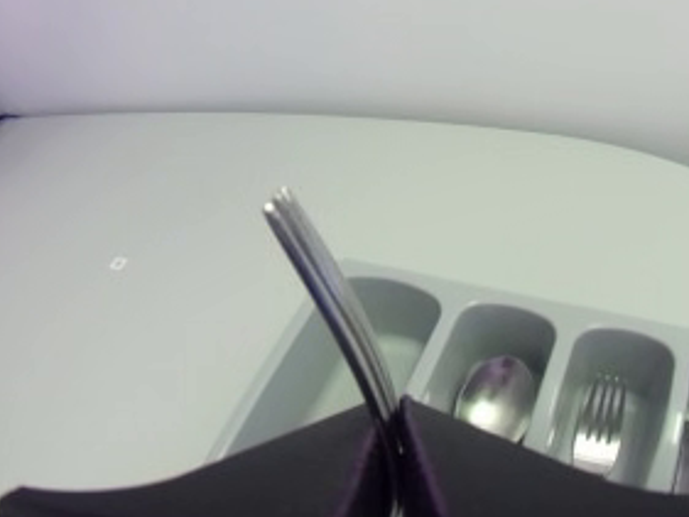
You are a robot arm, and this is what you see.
The range from the camera to the spot at pixel x=555, y=253 is 0.391 metres.
In camera coordinates, the spot at pixel x=351, y=283 has a depth of 0.341 metres.
The picture puts the spot at pixel x=670, y=278 at a depth of 0.346 metres.
